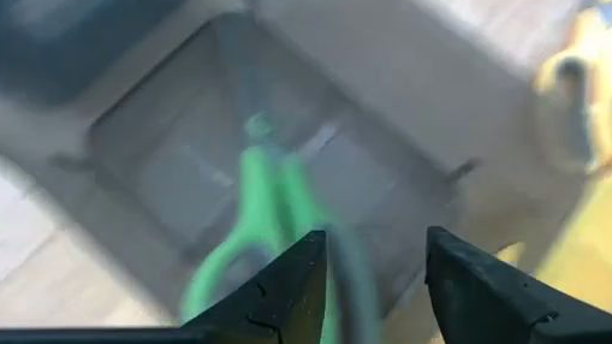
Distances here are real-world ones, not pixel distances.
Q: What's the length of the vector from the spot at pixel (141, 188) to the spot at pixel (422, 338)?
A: 15.8cm
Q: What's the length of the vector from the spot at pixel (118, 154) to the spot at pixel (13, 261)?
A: 6.9cm
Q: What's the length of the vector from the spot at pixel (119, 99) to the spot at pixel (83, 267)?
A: 8.8cm
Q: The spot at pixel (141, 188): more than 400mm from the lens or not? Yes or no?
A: no
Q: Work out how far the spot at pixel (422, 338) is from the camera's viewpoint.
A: 18.3cm
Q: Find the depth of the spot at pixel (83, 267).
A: 19.6cm
